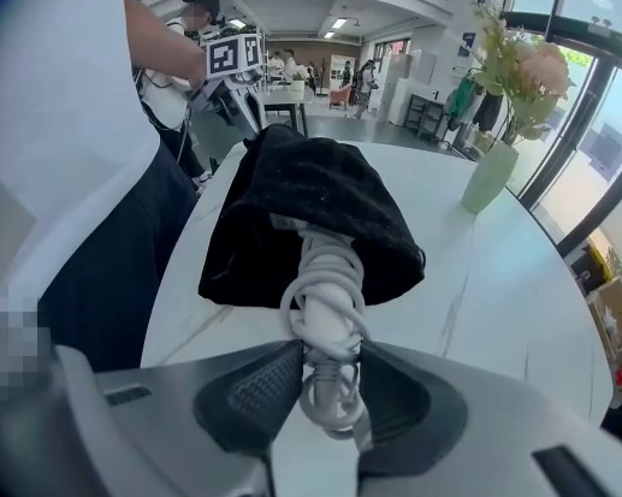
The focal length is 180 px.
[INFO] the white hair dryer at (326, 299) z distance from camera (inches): 4
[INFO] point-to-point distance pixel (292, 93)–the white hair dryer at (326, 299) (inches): 58
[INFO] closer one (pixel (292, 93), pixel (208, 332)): pixel (208, 332)
